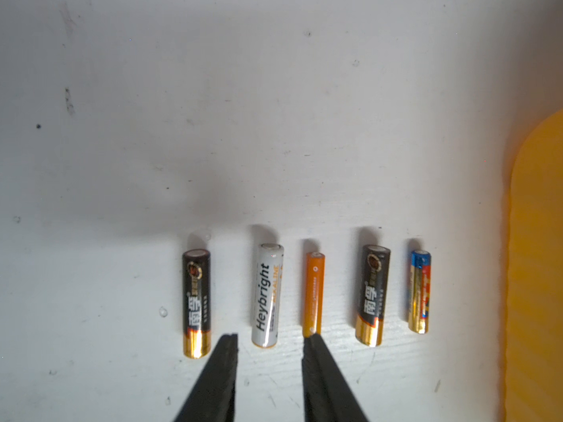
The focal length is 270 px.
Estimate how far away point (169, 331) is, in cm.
14.4
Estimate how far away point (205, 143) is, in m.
0.14
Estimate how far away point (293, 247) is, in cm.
14.7
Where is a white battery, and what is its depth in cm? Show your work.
Position in the image: (267, 295)
Edge pixels: (264, 347), (270, 243)
Span in the image = √((270 − 264)² + (347 − 243)²) = 104 px
True span ≈ 5.0 cm
Distance = focal length × true span / span in the image = 270 × 5.0 / 104 = 13.0 cm
